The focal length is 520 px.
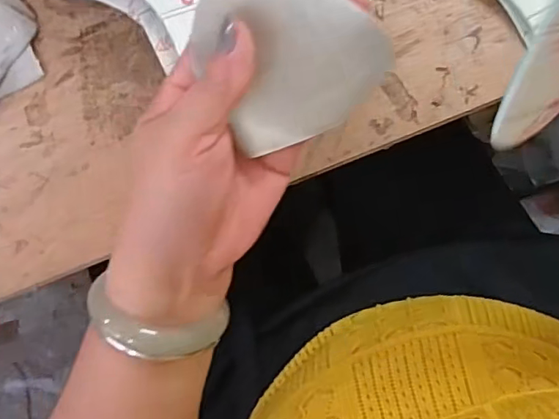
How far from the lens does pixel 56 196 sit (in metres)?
0.38

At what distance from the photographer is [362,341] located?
34.1 cm

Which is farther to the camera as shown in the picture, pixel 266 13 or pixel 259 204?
pixel 259 204

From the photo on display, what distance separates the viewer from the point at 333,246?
0.59m

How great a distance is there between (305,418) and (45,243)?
0.20m

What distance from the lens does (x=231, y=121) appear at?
0.791ft

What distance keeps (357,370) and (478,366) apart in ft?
0.23

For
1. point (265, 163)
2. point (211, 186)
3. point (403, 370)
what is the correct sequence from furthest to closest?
point (403, 370) > point (265, 163) > point (211, 186)

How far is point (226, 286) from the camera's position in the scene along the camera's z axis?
0.948ft

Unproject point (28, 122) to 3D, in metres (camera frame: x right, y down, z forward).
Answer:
(-0.176, -0.063, 0.383)

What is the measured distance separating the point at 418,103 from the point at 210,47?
18.0 cm

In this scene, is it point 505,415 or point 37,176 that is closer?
point 505,415

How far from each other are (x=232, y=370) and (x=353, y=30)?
314mm

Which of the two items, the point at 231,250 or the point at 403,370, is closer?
the point at 231,250

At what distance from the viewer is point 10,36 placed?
1.258 feet

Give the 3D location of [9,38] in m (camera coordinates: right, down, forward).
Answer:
(-0.192, -0.124, 0.383)

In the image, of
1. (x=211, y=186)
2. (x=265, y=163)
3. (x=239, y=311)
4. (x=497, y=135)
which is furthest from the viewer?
(x=239, y=311)

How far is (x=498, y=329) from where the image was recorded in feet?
1.06

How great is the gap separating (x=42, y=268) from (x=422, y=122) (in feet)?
0.89

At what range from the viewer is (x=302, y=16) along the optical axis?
0.23 m

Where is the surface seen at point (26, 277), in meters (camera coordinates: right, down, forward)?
(-0.163, 0.042, 0.366)

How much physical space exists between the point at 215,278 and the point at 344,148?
0.14m

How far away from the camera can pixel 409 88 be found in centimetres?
35.5
